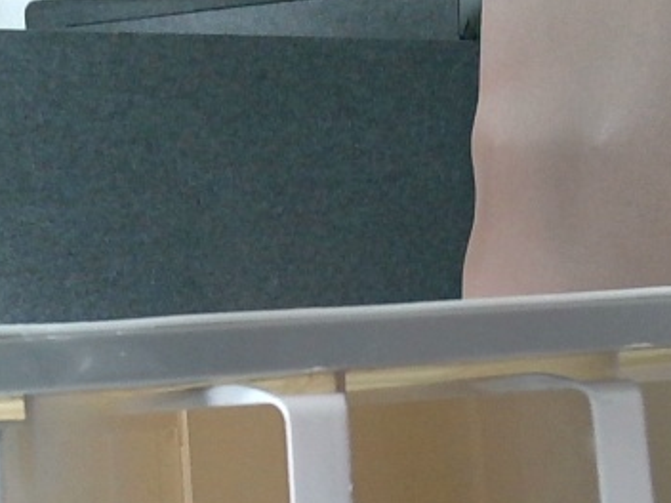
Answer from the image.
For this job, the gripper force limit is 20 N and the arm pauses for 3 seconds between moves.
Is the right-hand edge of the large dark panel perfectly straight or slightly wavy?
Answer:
The right-hand edge of the dark panel is slightly wavy where it meets the pinkish surface.
Say whether the surface at (x=616, y=246) is located less than 66 centimetres from the camera that shot this. (Y/N)
Answer:
Y
Depth order question: does the surface at (x=387, y=479) come after the surface at (x=523, y=180) going away from the camera? (Y/N)
Answer:
N
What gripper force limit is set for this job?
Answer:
20 N
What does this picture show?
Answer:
It shows a close view of a pale grey rail with white strips below it, in front of a dark grey panel and a pinkish surface.
Could you estimate how far the surface at (x=483, y=20) is from the camera? Say it as you would aloud.
Answer:
Fifty-five centimetres
What's the depth of the thin white upright handle strip located at (x=321, y=500) in this frame? Say it as you would aloud.
Answer:
Fourteen centimetres
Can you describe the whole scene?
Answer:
A dark grey, slightly speckled surface fills much of the upper left, with a smooth pinkish surface to its right. A grey bar crosses the full width of the view below them. Beneath the bar, two pale upright strips with curved tops stand in front of tan, wood-coloured areas.
